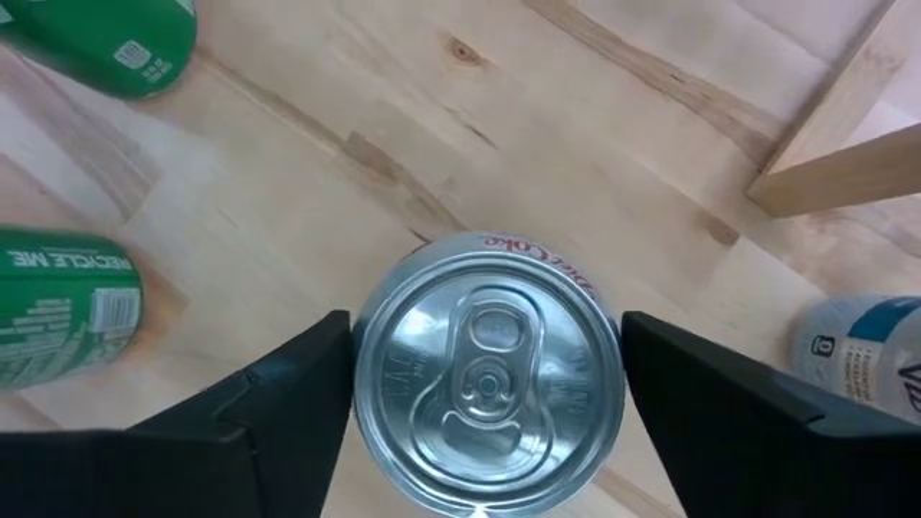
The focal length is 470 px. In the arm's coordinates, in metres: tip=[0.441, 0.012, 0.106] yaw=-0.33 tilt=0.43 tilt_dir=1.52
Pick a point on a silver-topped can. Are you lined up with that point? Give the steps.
Silver-topped can: at (491, 380)
Spot straight below the gripper: (502, 334)
Error right in the image ≈ -0.002 m
Error up in the image ≈ -0.008 m
Image right, in the arm's axes = (cos(yaw), sin(yaw)) = (cos(-0.33), sin(-0.33)) = (0.946, -0.324)
Image up, in the arm's axes = (-sin(yaw), cos(yaw)) = (0.324, 0.946)
Move = error right × image right + error up × image up = -0.002 × (0.946, -0.324) + (-0.008) × (0.324, 0.946) = (-0.004, -0.007) m
Target = tip + move = (0.441, 0.012) + (-0.004, -0.007) = (0.437, 0.005) m
Distance to move = √((-0.004)² + (-0.007)²) = 0.008 m
Lined up (within 0.02 m)? 0.008 < 0.02, so yes
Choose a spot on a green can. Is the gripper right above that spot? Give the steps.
Green can: at (72, 294)
Spot straight below the gripper: (502, 334)
Error right in the image ≈ -0.165 m
Error up in the image ≈ 0.006 m
Image right, in the arm's axes = (cos(yaw), sin(yaw)) = (cos(-0.33), sin(-0.33)) = (0.946, -0.324)
Image up, in the arm's axes = (-sin(yaw), cos(yaw)) = (0.324, 0.946)
Move = error right × image right + error up × image up = -0.165 × (0.946, -0.324) + 0.006 × (0.324, 0.946) = (-0.154, 0.059) m
Target = tip + move = (0.441, 0.012) + (-0.154, 0.059) = (0.287, 0.071) m
Distance to move = √((-0.154)² + 0.059²) = 0.165 m
Lined up (within 0.02 m)? 0.165 ≥ 0.02, so no
